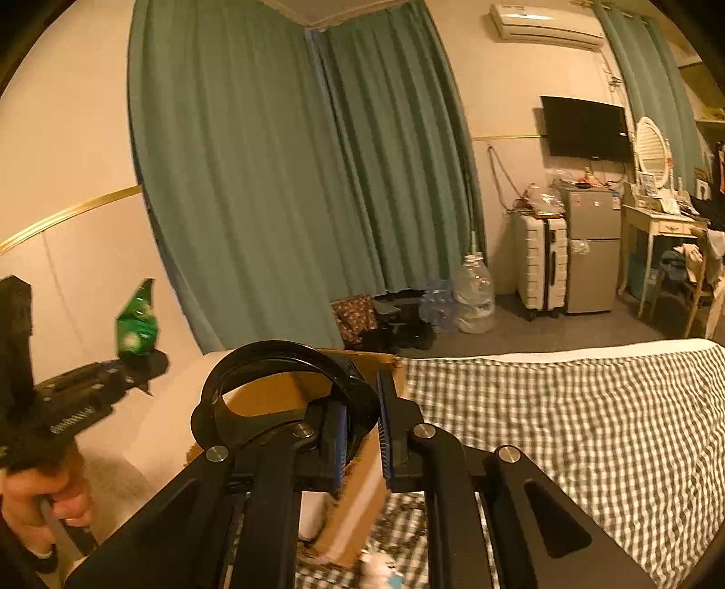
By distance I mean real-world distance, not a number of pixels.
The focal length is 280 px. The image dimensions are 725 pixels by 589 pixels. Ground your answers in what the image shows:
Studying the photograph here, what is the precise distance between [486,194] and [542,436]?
1.739 metres

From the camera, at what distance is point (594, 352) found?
0.388 metres

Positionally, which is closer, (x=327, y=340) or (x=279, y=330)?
(x=279, y=330)

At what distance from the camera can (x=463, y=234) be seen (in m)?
1.866

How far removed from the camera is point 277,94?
44.42 inches

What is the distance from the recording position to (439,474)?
0.197ft

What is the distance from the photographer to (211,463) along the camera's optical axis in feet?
0.201

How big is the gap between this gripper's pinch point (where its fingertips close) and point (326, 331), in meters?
1.391

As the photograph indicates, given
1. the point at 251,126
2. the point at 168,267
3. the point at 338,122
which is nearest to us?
the point at 168,267

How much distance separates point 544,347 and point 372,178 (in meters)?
1.587

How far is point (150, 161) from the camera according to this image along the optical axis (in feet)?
1.897

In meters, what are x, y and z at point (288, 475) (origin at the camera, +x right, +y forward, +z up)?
(-0.019, 0.060, -0.043)

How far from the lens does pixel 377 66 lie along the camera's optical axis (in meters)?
1.473

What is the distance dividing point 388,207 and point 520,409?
71.97 inches

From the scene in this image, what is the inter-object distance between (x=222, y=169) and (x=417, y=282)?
164.4 centimetres

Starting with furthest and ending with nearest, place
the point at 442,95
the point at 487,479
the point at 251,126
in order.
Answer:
the point at 442,95 > the point at 251,126 > the point at 487,479

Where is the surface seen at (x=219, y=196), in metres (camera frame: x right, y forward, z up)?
(-0.522, 0.877, 0.394)

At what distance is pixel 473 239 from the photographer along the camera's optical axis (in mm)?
1827

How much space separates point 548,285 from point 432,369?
4.461 ft

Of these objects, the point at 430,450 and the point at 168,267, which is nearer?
the point at 430,450

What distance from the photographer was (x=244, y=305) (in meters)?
1.014

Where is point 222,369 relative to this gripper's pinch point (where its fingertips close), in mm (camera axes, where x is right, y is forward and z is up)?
(-66, -12, 6)

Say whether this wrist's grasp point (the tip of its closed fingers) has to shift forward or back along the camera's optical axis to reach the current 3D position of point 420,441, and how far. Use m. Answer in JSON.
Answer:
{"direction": "back", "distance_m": 0.055}

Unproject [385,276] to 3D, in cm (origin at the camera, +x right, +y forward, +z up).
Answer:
(19.1, 220.4, 22.1)

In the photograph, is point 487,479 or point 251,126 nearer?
point 487,479

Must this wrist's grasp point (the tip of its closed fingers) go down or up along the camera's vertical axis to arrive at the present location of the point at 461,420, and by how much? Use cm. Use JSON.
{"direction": "down", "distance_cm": 14.4}

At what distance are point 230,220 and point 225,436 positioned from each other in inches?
39.15
